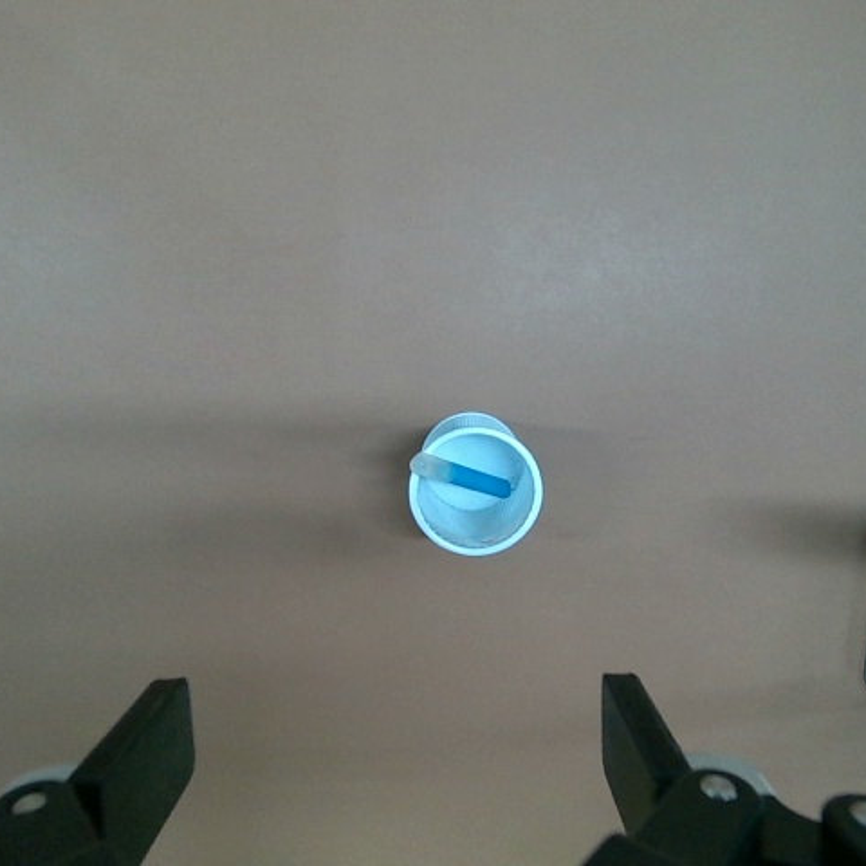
Operator question: is the blue marker seen at x=473, y=479 on the right of the gripper? True or false?
Answer:
true
Is the gripper going to be short of the blue marker seen at x=473, y=479 even after moving 220 mm in the direction it points? True or false?
Answer:
true
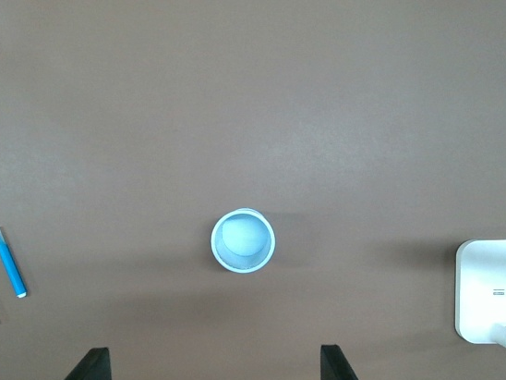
Operator question: is the blue cup seen at x=242, y=241 on the right of the gripper? True or false?
Answer:
true
Is the gripper going to be short of the blue cup seen at x=242, y=241 even after moving 180 mm in the direction it points? True or false?
Answer:
true
